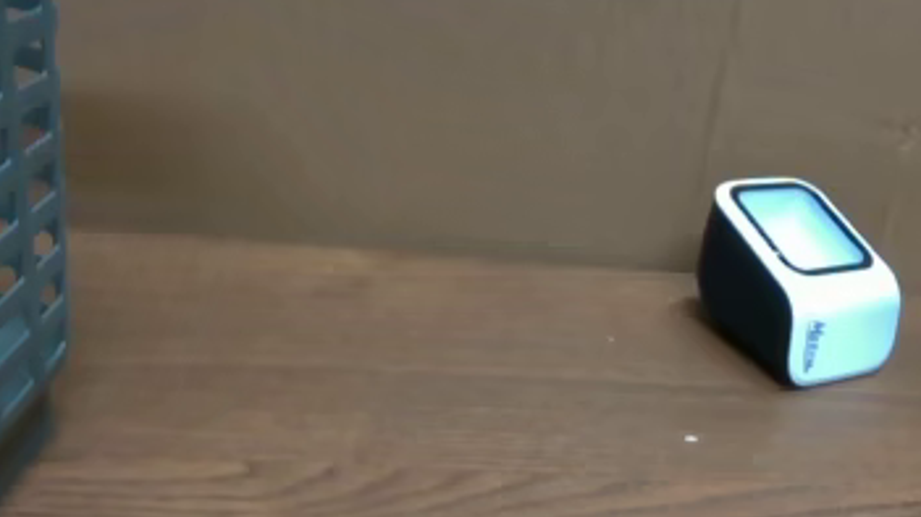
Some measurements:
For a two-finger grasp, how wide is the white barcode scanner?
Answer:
about 10.0 cm
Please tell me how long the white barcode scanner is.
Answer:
about 14.4 cm
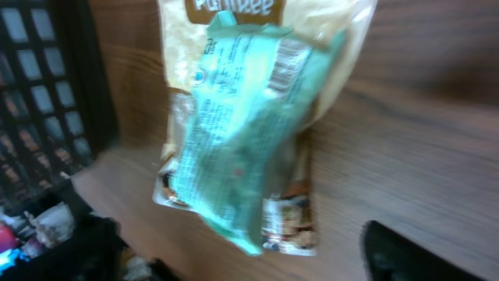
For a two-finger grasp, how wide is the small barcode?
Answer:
about 1.3 cm
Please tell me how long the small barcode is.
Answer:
about 2.6 cm
